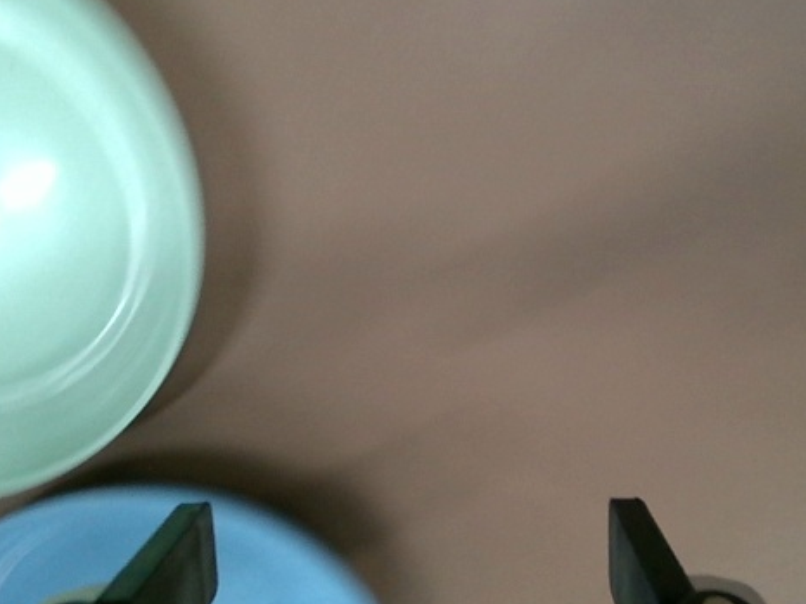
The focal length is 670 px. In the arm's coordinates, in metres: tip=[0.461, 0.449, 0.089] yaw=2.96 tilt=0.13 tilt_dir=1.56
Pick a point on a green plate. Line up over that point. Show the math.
Green plate: pixel (51, 213)
Spot straight below the gripper: (420, 358)
Offset right in the image ≈ -0.121 m
Offset up in the image ≈ 0.062 m
Image right, in the arm's axes = (cos(yaw), sin(yaw)) = (cos(2.96), sin(2.96)) = (-0.984, 0.181)
Image up, in the arm's axes = (-sin(yaw), cos(yaw)) = (-0.181, -0.984)
Move = offset right · image right + offset up · image up = -0.121 · (-0.984, 0.181) + 0.062 · (-0.181, -0.984) = (0.108, -0.083) m
Goal = tip + move = (0.461, 0.449) + (0.108, -0.083) = (0.569, 0.366) m
Length of the move = √(0.108² + (-0.083)²) = 0.136 m
Lined up before the move (within 0.02 m)? 0.136 ≥ 0.02, so no
